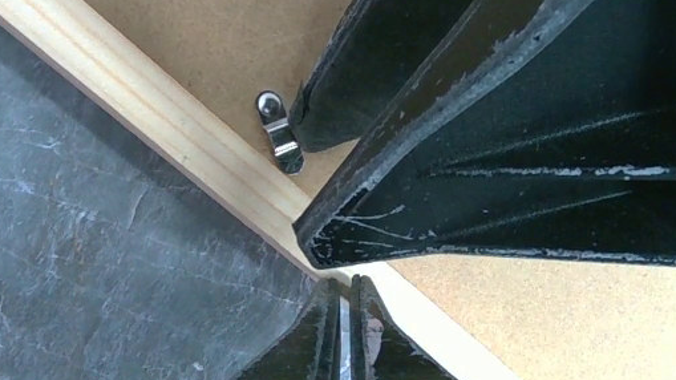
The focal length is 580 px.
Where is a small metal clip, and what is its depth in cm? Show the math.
Position in the image: (270, 104)
Opposite edges: (265, 92), (295, 173)
Size in pixels = sqrt((295 - 265)**2 + (173 - 92)**2) = 86 px
Real size ~ 2.2 cm
Distance from the camera = focal length * real size / size in pixels = 580 * 2.2 / 86 = 14.8 cm
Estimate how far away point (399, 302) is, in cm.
16.5
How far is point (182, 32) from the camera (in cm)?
14.2
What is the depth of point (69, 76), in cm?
12.7
